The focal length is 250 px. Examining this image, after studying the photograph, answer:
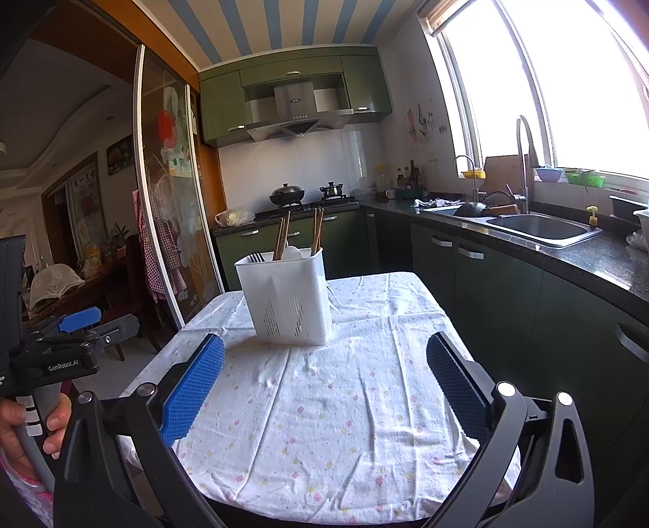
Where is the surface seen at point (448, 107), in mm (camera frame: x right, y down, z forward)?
(855, -1091, 1278)

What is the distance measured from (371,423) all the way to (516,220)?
3.129 ft

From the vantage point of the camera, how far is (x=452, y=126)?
1.322m

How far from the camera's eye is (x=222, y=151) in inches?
88.44

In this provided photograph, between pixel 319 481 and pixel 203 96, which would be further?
pixel 203 96

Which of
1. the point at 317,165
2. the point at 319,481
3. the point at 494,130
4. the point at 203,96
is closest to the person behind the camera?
the point at 319,481

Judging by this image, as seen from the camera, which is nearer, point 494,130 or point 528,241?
point 528,241

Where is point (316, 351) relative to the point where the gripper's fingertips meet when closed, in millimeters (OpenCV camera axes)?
(-10, 100, 265)

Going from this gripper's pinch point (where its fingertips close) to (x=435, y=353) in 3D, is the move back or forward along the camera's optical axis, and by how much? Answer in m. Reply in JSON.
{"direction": "back", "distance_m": 0.030}

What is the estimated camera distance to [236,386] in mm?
336

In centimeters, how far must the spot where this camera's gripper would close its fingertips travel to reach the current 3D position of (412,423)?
19.8

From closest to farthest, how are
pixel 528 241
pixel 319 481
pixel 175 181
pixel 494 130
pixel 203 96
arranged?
1. pixel 319 481
2. pixel 528 241
3. pixel 494 130
4. pixel 175 181
5. pixel 203 96

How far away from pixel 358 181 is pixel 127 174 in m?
2.724

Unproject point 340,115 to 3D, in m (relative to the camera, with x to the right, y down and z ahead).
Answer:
(0.160, -1.308, 1.862)

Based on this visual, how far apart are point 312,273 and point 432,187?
181.4cm

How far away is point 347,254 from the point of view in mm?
2126

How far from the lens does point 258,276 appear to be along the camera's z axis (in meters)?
0.393

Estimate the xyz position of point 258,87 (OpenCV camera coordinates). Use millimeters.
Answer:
(-589, -1675, 1814)

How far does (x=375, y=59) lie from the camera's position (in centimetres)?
174.4

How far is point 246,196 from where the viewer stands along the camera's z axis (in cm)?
241.2

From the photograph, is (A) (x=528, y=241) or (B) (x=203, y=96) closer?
(A) (x=528, y=241)

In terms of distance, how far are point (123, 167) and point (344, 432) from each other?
3.350 m

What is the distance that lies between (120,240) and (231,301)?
241.6cm

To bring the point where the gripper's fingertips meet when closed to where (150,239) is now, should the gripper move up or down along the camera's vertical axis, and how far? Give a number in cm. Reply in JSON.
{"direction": "up", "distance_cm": 18.6}

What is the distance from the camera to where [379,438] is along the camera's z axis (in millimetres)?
221

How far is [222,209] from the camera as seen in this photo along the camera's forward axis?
7.502 ft

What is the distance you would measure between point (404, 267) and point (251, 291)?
112.9cm
